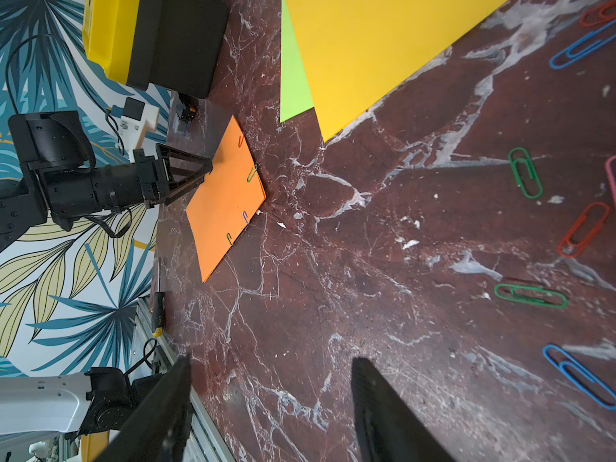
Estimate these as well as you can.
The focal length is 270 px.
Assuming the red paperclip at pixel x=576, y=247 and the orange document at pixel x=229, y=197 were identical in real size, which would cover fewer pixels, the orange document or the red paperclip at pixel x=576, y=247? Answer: the orange document
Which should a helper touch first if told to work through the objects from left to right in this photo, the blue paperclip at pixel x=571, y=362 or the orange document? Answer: the orange document
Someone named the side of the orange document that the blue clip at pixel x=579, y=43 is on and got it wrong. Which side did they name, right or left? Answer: left
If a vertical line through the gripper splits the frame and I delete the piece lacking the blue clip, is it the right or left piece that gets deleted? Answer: left
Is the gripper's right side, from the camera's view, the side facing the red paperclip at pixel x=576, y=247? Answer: yes
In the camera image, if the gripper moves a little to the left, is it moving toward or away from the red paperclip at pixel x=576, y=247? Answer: away from
